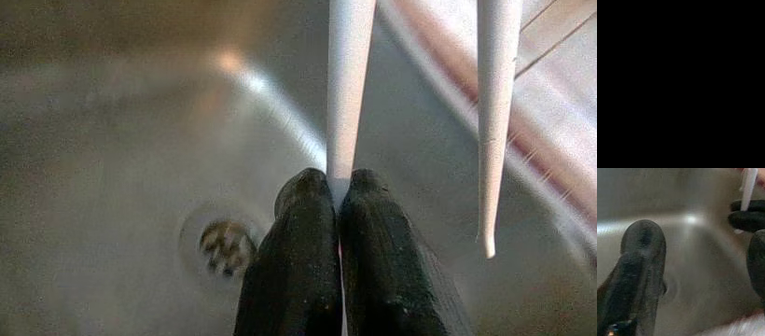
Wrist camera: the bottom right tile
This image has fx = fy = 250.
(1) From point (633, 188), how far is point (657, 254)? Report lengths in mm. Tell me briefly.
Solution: Approximately 380 mm.
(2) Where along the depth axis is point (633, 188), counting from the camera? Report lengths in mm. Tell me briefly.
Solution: Estimated at 441 mm.
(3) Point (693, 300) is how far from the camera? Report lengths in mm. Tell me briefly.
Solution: 422 mm, roughly.
